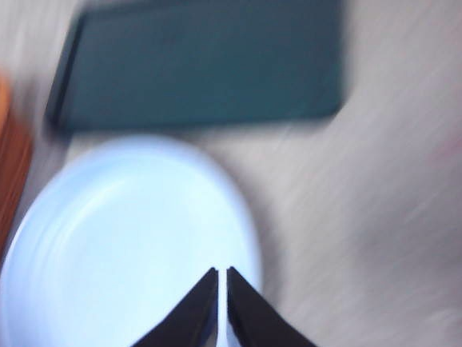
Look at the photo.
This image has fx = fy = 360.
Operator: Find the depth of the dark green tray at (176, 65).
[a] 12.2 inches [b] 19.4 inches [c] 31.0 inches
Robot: a
